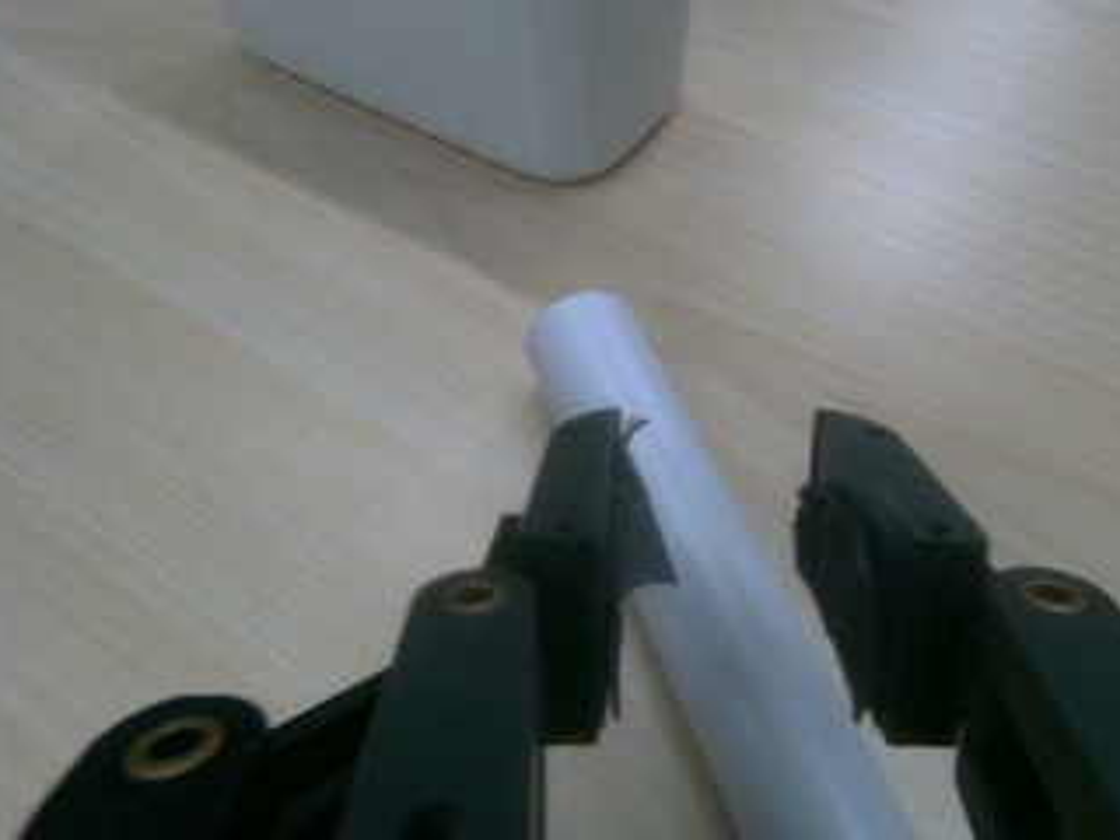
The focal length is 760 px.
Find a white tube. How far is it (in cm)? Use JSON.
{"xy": [792, 768], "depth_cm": 11.6}
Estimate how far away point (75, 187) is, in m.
0.207
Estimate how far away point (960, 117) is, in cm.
24.6
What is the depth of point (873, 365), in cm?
18.8
